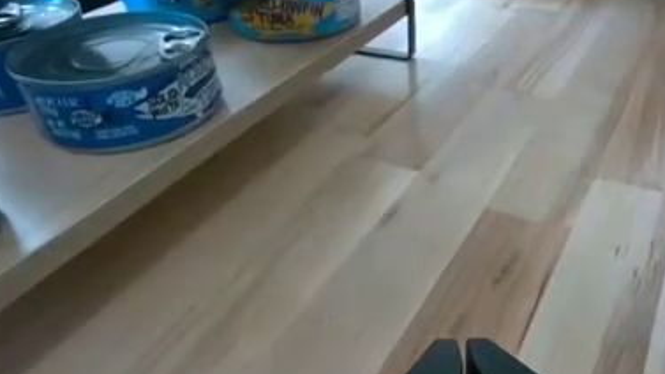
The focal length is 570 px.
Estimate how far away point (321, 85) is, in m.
0.401
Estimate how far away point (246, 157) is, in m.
0.329
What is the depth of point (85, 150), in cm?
24.5
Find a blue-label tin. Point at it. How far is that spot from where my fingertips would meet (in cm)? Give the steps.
Where the fingertips would meet: at (467, 368), depth: about 11.0 cm
Blue-label tin: at (115, 74), depth: about 23.4 cm
Ahead = object depth - fingertip depth = 23.4 - 11.0 = 12.4 cm
Right of the fingertips: about -13.4 cm
Down from the fingertips: about -9.9 cm
Straight-line distance = sqrt(ahead^2 + right^2 + down^2) = sqrt(12.4^2 + (-13.4)^2 + (-9.9)^2) = 20.8 cm
